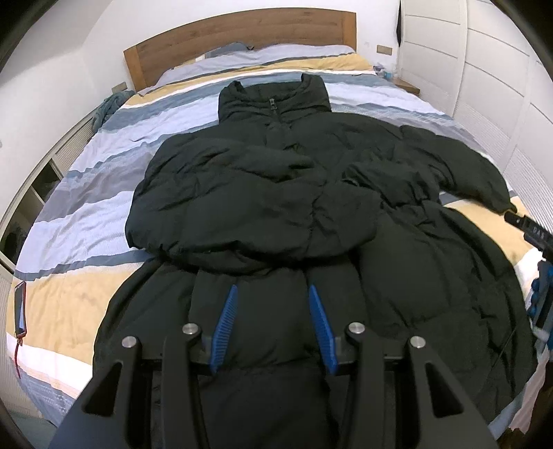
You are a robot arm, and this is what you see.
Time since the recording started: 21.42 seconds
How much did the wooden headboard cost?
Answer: Can't tell from the photo
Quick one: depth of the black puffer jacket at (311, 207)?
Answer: 18.0 cm
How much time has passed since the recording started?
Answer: 21.42 seconds
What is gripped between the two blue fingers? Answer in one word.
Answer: Nothing
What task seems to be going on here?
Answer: Folding a black jacket
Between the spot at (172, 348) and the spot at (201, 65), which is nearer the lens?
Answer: the spot at (172, 348)
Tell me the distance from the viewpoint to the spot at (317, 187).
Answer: 19.4 cm
